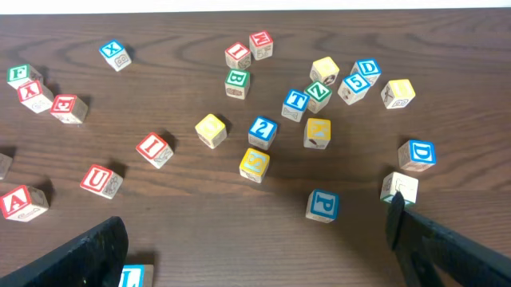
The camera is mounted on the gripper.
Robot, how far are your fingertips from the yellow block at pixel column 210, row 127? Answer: 0.260 metres
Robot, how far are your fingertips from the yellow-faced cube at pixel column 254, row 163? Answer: 0.225 metres
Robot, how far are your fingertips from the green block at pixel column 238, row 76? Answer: 0.315 metres
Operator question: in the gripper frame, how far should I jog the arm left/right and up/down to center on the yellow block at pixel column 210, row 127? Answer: left 0.058 metres, down 0.053 metres
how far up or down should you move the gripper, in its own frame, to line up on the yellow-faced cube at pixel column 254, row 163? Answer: down 0.086 metres
